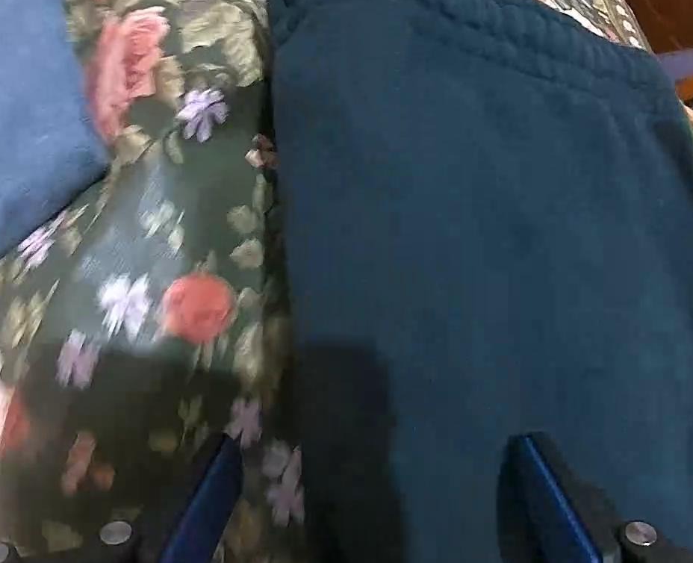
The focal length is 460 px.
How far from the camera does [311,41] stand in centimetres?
12.4

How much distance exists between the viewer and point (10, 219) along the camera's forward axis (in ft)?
0.433

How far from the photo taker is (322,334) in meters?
0.105

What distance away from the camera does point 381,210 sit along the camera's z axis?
112mm

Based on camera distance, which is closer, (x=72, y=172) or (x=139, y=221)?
(x=139, y=221)

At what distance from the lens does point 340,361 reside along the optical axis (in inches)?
4.03

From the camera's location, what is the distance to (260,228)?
0.127 m

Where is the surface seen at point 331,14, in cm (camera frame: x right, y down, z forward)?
(-0.6, -8.5, 12.8)

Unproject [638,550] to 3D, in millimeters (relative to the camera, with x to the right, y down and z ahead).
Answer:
(51, 47, 58)

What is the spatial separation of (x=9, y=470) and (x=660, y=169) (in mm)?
236

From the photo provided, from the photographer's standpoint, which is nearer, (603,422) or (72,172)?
(603,422)

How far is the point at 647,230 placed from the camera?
0.141 metres

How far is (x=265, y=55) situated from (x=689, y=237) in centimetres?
17.1

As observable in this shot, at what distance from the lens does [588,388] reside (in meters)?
0.116

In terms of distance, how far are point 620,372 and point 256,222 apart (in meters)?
0.117

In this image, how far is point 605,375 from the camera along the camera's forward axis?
0.119m

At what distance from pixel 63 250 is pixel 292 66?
0.089 metres

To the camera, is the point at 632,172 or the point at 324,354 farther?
the point at 632,172

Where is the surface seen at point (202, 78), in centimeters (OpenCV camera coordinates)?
(-4.5, -6.3, 12.6)

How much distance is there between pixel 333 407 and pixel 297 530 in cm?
3.9

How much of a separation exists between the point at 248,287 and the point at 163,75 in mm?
73
